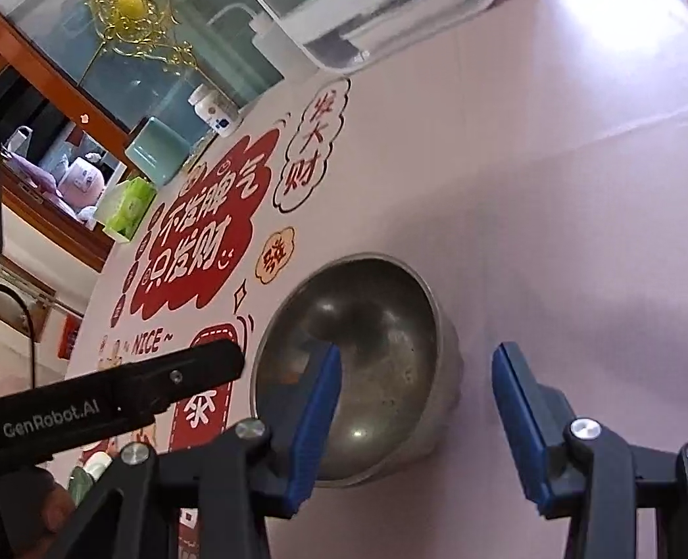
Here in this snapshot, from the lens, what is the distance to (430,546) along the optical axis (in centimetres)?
16.0

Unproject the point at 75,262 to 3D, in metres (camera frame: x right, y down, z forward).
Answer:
(-1.240, -0.049, 1.542)

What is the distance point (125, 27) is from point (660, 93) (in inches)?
34.35

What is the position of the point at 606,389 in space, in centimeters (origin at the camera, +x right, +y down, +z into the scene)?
(11.0, 5.1, 14.2)

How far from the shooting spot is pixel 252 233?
413mm

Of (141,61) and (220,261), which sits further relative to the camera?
(141,61)

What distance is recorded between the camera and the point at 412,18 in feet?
1.223

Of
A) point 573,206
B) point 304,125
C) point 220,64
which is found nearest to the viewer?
point 573,206

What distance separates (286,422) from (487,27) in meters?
0.408

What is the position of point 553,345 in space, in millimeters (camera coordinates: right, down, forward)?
(96, 33, 168)

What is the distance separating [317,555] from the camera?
19.5cm

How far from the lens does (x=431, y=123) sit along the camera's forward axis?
308 millimetres

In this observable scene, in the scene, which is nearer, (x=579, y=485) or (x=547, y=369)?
(x=579, y=485)

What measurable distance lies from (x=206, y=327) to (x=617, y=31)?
1.508 feet

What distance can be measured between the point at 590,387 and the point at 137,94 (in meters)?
0.970

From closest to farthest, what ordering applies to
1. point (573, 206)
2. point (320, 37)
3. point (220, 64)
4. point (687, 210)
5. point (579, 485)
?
1. point (579, 485)
2. point (687, 210)
3. point (573, 206)
4. point (320, 37)
5. point (220, 64)

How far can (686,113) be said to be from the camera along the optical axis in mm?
158

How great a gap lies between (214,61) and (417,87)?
0.520 meters

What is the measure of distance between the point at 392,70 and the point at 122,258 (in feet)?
2.238

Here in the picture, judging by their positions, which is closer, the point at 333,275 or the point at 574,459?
the point at 574,459

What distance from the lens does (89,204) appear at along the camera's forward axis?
5.046 feet

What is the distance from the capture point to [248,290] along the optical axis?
1.192ft

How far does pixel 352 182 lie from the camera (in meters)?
0.337
